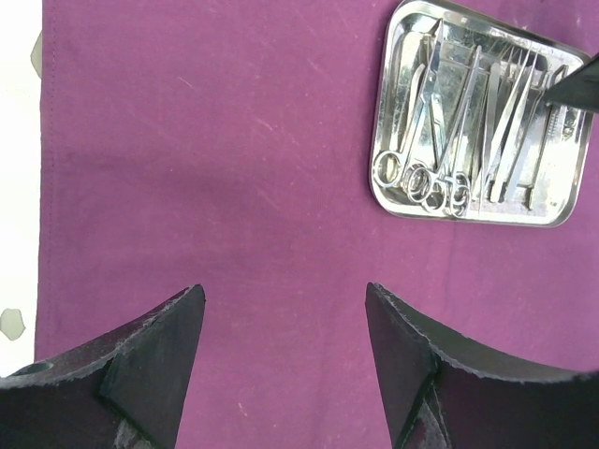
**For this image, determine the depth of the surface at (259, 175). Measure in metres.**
0.250 metres.

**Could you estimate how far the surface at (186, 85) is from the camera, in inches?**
8.8 inches.

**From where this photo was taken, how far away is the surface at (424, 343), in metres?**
0.085 metres.

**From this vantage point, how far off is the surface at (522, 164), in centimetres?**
33.9 centimetres.

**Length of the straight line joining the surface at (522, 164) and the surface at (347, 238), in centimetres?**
19.2 centimetres.

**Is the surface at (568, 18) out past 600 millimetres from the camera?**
Nope.

